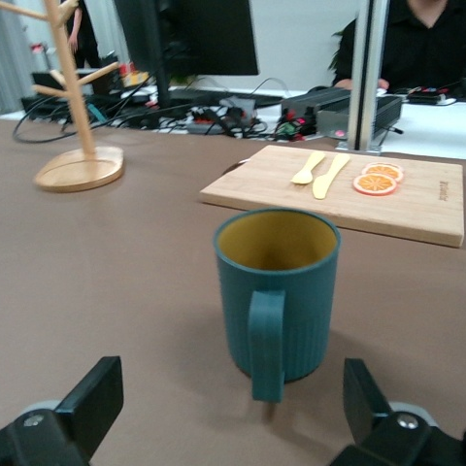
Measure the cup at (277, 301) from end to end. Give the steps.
True span ≈ 13.0 cm
Edge pixels: (277, 208), (277, 401)
Span in pixels = 401 − 208 = 193 px
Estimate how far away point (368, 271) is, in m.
0.371
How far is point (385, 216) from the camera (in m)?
0.438
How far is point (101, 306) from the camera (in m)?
0.337
